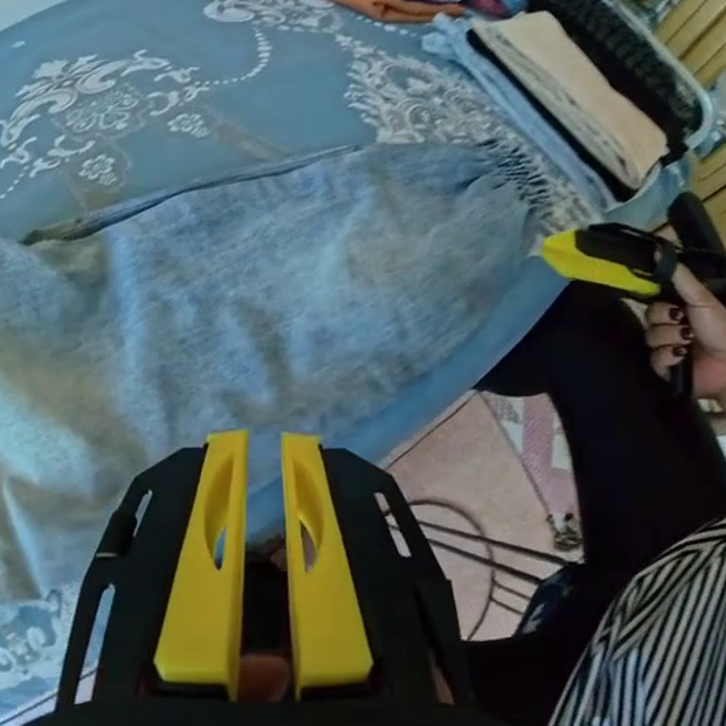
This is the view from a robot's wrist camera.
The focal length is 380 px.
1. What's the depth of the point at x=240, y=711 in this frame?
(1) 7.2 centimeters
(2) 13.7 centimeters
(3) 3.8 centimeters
(3)
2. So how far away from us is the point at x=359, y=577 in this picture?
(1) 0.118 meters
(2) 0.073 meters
(2)
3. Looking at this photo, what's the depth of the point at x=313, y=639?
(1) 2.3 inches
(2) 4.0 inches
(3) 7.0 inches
(1)
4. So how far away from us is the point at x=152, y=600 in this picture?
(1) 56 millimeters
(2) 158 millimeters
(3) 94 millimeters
(1)
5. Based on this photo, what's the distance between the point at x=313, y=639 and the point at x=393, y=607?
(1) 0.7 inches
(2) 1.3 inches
(1)
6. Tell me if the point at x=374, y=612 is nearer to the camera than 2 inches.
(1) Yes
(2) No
(2)
